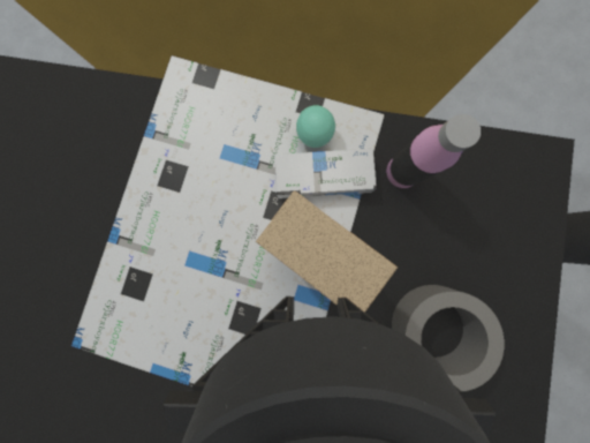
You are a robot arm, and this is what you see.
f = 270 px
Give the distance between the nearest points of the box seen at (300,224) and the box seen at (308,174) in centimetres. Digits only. 2
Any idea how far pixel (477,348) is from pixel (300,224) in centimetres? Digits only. 29
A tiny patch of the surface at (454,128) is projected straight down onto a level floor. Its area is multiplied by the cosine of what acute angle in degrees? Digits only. 0
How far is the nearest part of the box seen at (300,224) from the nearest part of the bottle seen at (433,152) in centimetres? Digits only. 11
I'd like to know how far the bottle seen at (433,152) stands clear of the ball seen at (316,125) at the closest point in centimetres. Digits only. 8
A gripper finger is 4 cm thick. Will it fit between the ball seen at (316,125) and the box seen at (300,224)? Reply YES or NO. YES.
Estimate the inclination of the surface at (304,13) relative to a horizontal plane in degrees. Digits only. 90
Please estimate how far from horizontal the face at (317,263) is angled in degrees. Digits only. 0
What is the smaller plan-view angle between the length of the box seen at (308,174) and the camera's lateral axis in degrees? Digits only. 3
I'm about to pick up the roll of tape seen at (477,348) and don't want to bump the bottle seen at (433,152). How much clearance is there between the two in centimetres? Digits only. 13
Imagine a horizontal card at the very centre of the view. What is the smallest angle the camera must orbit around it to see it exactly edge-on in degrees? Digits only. 86
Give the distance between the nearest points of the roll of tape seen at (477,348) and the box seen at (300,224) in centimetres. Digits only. 8
